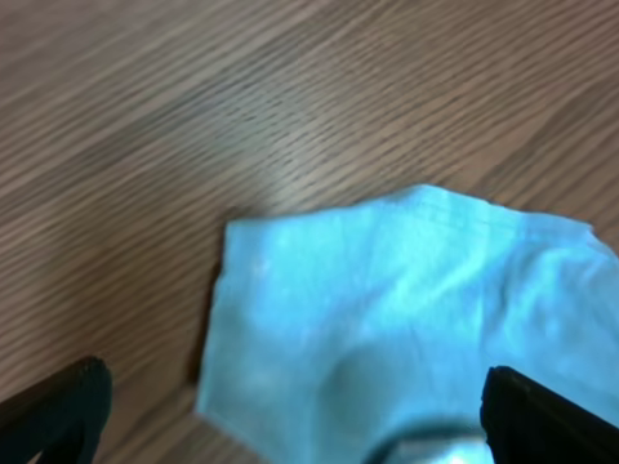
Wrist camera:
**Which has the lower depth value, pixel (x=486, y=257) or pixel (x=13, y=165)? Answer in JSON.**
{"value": "pixel (x=13, y=165)"}

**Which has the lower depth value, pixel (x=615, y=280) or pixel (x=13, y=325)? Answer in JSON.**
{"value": "pixel (x=13, y=325)"}

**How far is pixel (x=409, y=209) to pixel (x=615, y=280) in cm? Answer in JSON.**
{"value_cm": 12.5}

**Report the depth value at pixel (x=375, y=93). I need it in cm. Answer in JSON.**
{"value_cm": 19.7}

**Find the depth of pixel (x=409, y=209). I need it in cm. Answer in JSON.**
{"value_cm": 20.3}

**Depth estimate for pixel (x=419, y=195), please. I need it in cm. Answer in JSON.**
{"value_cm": 20.4}

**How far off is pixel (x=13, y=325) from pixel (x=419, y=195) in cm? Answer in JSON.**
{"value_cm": 19.2}

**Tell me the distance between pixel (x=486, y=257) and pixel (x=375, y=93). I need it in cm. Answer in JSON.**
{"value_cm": 9.9}

